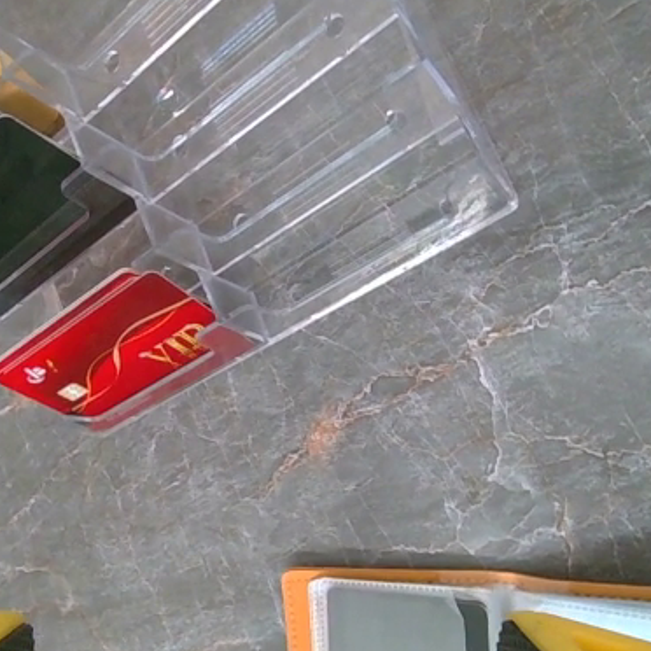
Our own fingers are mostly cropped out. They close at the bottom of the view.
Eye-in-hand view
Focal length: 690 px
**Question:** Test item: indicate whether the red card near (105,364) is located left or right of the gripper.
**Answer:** left

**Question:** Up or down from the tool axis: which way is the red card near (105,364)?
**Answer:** down

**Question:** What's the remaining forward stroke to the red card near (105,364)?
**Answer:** ~168 mm

